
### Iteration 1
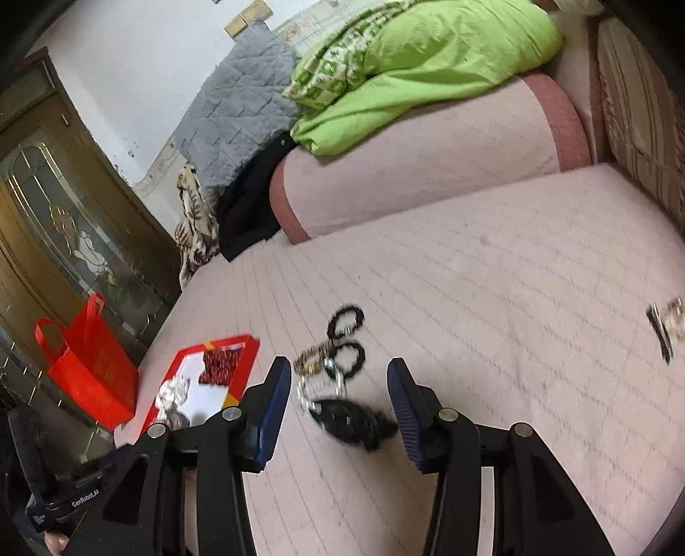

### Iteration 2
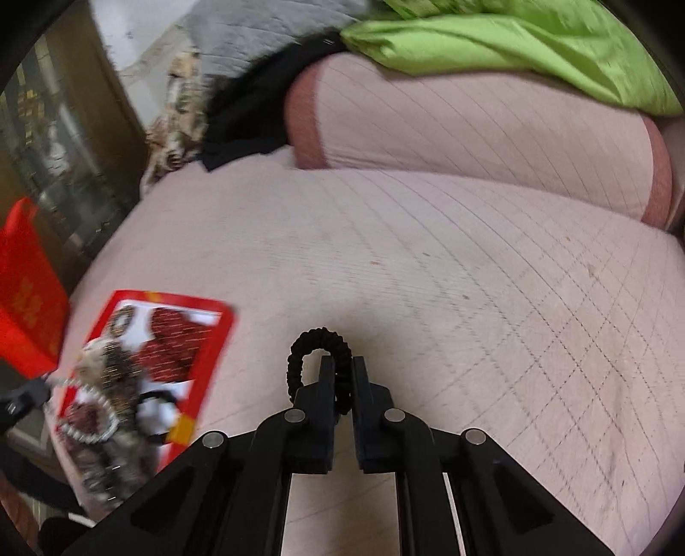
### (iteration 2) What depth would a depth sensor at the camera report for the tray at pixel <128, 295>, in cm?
31.6cm.

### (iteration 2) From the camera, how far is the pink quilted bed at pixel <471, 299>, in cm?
21.6cm.

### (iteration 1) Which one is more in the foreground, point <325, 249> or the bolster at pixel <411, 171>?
The bolster at pixel <411, 171>.

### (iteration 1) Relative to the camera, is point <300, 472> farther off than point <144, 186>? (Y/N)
N.

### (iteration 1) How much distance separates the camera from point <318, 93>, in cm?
45.8cm.

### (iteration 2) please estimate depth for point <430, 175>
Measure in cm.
36.0cm.

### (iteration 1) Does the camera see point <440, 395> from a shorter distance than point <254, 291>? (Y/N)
Y.

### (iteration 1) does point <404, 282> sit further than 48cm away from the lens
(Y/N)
N.

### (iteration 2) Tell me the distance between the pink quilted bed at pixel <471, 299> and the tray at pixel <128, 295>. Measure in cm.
45.9cm.

